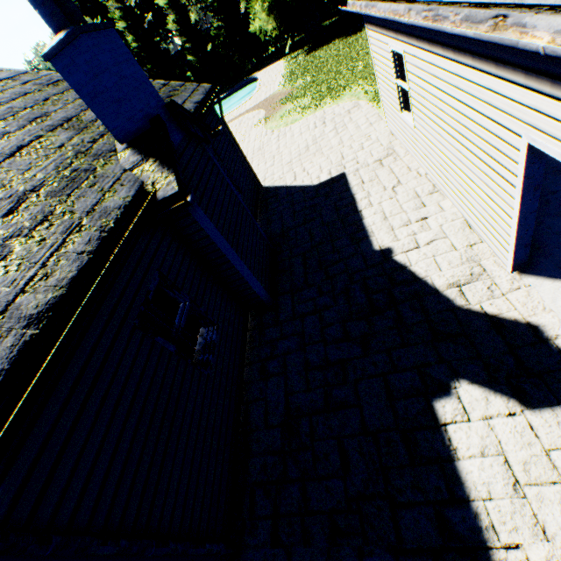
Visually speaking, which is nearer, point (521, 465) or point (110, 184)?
point (521, 465)

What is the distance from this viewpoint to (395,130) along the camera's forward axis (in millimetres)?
8312

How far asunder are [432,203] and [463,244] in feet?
4.63

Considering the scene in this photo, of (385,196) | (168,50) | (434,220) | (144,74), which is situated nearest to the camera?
(144,74)

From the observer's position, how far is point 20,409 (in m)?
1.91

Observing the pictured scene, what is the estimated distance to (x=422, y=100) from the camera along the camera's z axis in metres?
5.49

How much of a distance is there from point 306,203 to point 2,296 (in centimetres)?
725

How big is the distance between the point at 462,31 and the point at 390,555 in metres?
5.35

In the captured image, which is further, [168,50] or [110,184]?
[168,50]

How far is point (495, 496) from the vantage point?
296cm

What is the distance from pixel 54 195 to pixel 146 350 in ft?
7.38

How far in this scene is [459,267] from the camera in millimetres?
4832

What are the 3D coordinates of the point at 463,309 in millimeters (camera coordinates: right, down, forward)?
(2833, 455, 4348)

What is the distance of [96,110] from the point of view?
13.2ft

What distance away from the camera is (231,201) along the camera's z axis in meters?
6.14

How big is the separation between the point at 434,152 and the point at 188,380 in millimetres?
6356

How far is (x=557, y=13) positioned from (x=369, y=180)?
5.88 meters

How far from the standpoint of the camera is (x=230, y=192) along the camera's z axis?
6.21 meters

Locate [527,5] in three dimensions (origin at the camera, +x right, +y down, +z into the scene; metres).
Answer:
(1.86, -2.07, 2.11)

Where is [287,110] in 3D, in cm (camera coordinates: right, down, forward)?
(37, -971, 1597)

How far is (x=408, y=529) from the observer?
122 inches

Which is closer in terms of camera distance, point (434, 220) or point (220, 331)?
point (220, 331)

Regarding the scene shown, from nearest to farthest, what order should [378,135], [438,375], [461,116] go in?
1. [438,375]
2. [461,116]
3. [378,135]
